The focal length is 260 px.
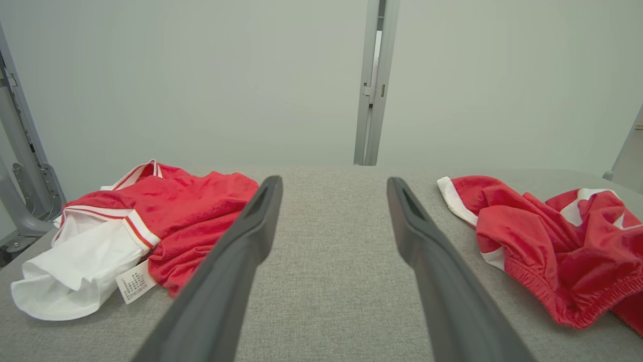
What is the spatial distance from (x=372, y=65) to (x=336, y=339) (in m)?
0.708

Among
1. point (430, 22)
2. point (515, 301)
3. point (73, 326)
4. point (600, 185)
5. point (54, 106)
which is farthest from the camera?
point (54, 106)

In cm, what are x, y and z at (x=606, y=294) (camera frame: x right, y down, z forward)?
(26.0, 10.5, 22.3)

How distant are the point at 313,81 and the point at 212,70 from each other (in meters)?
0.286

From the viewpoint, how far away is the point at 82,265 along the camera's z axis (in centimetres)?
24.8

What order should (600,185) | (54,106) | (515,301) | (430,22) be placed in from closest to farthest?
(515,301), (600,185), (430,22), (54,106)

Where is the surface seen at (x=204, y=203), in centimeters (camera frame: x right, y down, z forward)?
(-13.9, 2.6, 31.2)

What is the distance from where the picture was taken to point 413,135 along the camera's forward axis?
833 mm

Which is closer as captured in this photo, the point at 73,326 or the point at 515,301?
the point at 73,326

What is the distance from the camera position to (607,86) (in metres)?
0.784

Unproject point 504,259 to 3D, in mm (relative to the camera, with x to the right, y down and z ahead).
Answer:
(192, 83, 270)

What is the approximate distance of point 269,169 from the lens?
510mm

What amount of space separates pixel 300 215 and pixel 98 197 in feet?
0.812

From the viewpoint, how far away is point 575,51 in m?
0.732

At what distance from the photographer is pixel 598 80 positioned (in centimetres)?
77.3

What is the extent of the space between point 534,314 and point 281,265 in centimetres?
25.5

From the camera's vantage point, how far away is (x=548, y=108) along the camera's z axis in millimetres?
812

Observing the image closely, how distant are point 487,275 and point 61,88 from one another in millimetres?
1094

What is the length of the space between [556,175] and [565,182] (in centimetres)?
4.3

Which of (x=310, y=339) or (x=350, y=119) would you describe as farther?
(x=350, y=119)

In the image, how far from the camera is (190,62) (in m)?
0.712

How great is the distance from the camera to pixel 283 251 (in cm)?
30.5
